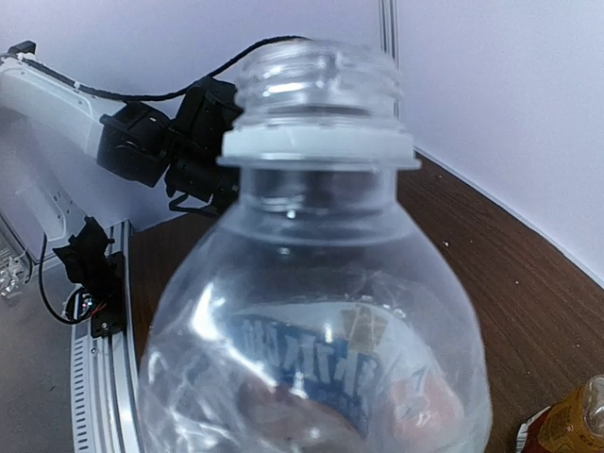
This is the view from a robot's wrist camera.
Of the surface at column 414, row 70 and the surface at column 112, row 370, which sits deeper in the scene?

It's the surface at column 414, row 70.

Are the camera and the surface at column 68, row 399 separated by more than 26 inches?

No

the depth at the surface at column 516, row 26 in inches?

Roughly 15.6 inches from the viewpoint.

is the surface at column 435, row 246 more distant from the lens than the surface at column 103, row 224

No

Estimate how far from the lens the surface at column 199, row 183 is. Give it in inches.

Looks like 12.4 inches.

how far between the surface at column 112, row 370 and the surface at column 68, row 399
Give it in inches.

approx 3.8 inches

What's the spatial distance between the surface at column 199, row 183 and the surface at column 435, row 246 in inches?

Roughly 15.2 inches in a straight line.

